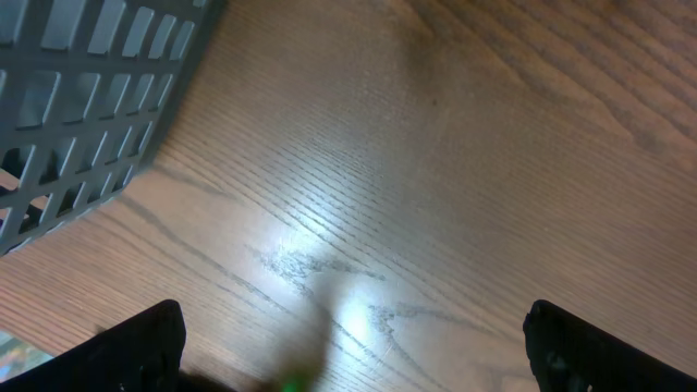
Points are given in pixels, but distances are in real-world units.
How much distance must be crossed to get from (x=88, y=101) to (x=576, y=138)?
30.5cm

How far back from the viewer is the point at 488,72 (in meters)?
0.251

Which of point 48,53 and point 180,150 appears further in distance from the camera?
point 180,150

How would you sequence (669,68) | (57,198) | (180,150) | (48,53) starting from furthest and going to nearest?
(180,150)
(669,68)
(57,198)
(48,53)

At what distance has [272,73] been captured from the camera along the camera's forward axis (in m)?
0.272

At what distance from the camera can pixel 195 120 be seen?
29.1cm

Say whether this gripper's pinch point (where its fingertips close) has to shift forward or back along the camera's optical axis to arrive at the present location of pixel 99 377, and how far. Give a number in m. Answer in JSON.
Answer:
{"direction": "back", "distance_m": 0.026}

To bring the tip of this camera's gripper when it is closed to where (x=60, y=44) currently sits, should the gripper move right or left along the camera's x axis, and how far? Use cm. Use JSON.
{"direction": "left", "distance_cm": 11.6}

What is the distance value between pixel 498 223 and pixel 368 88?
0.146 metres

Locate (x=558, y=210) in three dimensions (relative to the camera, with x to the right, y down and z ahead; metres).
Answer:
(0.158, 0.011, 0.269)

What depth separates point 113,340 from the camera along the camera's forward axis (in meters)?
0.073

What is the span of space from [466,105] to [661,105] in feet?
0.428

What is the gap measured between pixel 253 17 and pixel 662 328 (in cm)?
40.3

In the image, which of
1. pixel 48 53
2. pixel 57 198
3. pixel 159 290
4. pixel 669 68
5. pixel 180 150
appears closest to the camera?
pixel 48 53

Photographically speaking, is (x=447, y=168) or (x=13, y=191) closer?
(x=13, y=191)

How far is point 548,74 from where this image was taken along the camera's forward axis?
0.807 ft

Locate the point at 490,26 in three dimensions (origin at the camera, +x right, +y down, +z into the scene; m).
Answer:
(0.096, -0.118, 0.243)

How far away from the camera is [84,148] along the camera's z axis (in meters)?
0.193

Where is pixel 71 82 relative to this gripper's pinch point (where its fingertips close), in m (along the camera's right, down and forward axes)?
(-0.124, -0.085, 0.061)

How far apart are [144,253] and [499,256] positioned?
31.9cm

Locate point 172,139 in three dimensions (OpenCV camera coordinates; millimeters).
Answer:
(-152, -48, 298)

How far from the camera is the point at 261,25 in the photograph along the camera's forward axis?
0.264 m

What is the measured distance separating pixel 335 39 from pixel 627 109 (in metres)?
0.212

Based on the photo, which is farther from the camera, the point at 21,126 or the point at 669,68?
the point at 669,68

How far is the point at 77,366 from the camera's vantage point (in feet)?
0.211

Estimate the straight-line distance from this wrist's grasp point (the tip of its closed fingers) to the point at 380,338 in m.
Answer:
0.246

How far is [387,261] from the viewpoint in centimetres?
30.0
